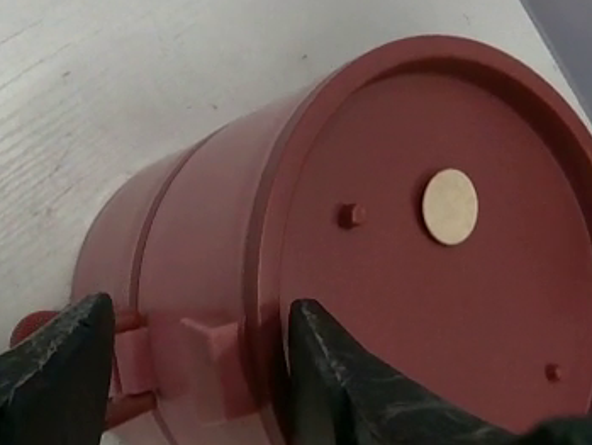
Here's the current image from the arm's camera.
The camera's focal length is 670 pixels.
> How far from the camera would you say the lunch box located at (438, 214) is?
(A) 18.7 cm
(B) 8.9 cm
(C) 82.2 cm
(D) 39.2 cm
A
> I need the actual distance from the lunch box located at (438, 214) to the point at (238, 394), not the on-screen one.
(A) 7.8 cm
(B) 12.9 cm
A
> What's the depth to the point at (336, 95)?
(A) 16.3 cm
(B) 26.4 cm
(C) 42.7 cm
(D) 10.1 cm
A
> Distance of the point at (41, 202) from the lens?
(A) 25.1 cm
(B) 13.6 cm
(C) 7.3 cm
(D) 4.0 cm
A
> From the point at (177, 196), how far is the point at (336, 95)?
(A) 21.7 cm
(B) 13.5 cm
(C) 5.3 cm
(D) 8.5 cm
C
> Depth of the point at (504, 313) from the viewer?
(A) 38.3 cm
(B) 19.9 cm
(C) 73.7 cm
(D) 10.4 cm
B
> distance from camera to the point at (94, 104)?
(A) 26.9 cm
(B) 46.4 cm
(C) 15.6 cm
A
